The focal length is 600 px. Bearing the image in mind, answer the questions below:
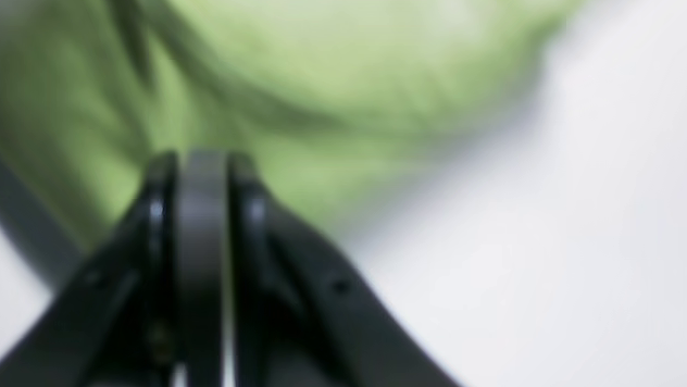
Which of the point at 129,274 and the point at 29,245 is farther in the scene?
the point at 29,245

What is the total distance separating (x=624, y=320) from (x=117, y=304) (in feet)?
0.650

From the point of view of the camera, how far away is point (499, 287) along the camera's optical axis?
21.1 cm

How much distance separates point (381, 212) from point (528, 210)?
5.4 centimetres

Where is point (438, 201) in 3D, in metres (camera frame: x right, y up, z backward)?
(0.030, -0.003, -0.210)

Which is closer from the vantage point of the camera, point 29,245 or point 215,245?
point 215,245

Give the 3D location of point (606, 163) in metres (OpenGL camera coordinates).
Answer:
(0.092, 0.010, -0.240)

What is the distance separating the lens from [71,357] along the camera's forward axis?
64mm

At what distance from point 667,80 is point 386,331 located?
22.5cm

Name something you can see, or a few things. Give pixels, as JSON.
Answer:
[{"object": "T-shirt", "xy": [307, 35]}]

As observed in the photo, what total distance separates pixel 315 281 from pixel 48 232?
121 mm

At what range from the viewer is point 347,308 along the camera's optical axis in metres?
0.078

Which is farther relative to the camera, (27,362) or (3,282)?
(3,282)

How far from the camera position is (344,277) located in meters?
0.085

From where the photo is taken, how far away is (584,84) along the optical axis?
9.66 inches

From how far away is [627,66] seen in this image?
25.5 cm

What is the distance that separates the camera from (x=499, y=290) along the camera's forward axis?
0.210 metres

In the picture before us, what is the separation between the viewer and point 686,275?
241mm
